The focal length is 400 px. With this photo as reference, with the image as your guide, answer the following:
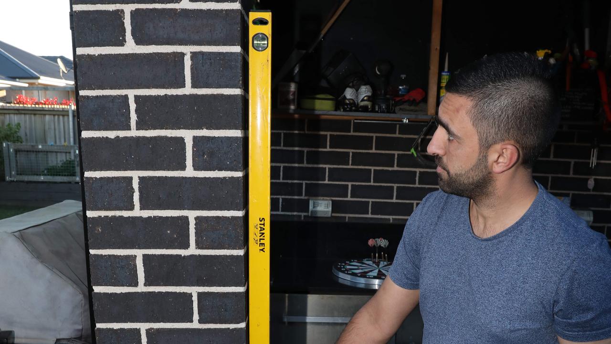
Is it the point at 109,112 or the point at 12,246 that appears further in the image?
the point at 12,246

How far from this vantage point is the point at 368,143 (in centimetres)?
248

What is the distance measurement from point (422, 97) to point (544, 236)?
138 cm

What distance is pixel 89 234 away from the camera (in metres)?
1.01

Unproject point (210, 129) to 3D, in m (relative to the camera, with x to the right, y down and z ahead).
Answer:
(-0.23, -0.10, 0.97)

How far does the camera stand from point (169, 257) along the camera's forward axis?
1012 mm

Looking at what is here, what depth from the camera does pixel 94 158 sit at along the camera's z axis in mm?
987

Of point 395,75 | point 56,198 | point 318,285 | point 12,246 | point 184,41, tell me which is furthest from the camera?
point 56,198

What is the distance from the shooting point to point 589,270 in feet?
2.89

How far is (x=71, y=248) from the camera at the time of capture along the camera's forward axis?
1.58 m

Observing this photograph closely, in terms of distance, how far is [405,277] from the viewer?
1.24 m

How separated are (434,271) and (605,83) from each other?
1.81m

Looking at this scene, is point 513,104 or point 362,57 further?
point 362,57

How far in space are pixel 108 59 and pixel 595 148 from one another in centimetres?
266

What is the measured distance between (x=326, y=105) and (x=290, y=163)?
48 centimetres

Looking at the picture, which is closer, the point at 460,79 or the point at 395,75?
the point at 460,79

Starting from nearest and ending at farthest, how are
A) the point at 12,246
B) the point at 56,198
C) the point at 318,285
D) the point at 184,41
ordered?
the point at 184,41, the point at 12,246, the point at 318,285, the point at 56,198

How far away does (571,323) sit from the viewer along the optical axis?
34.9 inches

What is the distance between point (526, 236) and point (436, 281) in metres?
0.27

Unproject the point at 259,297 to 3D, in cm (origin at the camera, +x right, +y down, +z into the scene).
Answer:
(-12, 32, 104)

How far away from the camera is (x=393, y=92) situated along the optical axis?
2322mm

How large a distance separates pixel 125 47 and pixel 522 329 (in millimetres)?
1154

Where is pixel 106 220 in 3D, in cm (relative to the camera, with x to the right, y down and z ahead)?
(-49, 12, 100)
